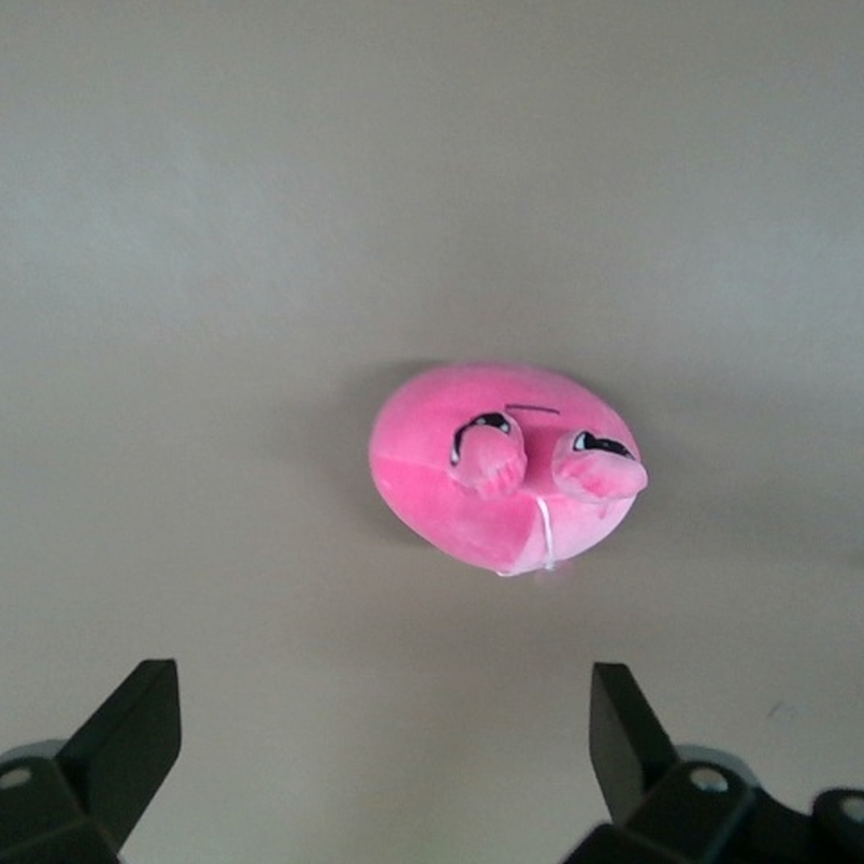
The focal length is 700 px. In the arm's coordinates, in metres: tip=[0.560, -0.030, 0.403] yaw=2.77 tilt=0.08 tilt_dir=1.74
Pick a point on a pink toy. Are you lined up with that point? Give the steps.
Pink toy: pixel (504, 463)
Where the gripper would land: (393, 459)
Gap right in the image ≈ 0.063 m
Gap up in the image ≈ 0.013 m
Image right, in the arm's axes = (cos(yaw), sin(yaw)) = (cos(2.77), sin(2.77)) = (-0.932, 0.363)
Image up, in the arm's axes = (-sin(yaw), cos(yaw)) = (-0.363, -0.932)
Move = gap right × image right + gap up × image up = 0.063 × (-0.932, 0.363) + 0.013 × (-0.363, -0.932) = (-0.063, 0.011) m
Target = tip + move = (0.560, -0.030) + (-0.063, 0.011) = (0.497, -0.019) m
Distance to move = √((-0.063)² + 0.011²) = 0.064 m
Lined up (within 0.02 m)? 0.064 ≥ 0.02, so no
